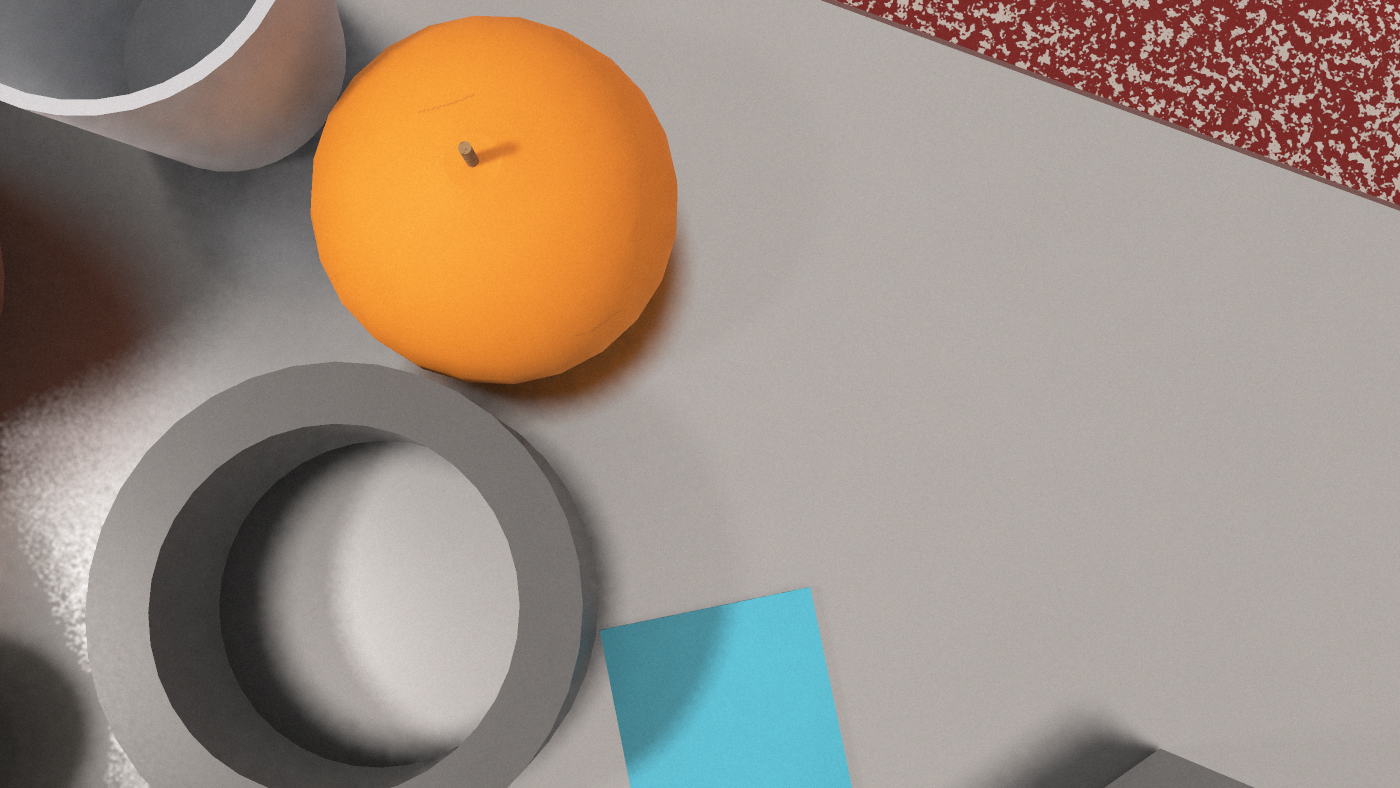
3 meters — is the spot at (1292, 31) closer than that to the camera? (Y/N)
=> Y
the camera and the spot at (1392, 778) less than 0.8 meters apart? (Y/N)
=> Y
Less than 0.2 meters between the lens and the spot at (612, 53)? (Y/N)
=> N
Where along the depth axis is the spot at (191, 499), counting from the camera, in metres?
=> It's roughly 0.332 meters from the lens.
From where this photo was taken, how far away is the spot at (1022, 520), in metres?
=> The spot at (1022, 520) sits about 0.377 meters away.
Less than 0.47 meters between the lens and the spot at (545, 647)? (Y/N)
=> Y
What's the range from the camera to the spot at (308, 120), in metres?
=> 0.373 meters or so.
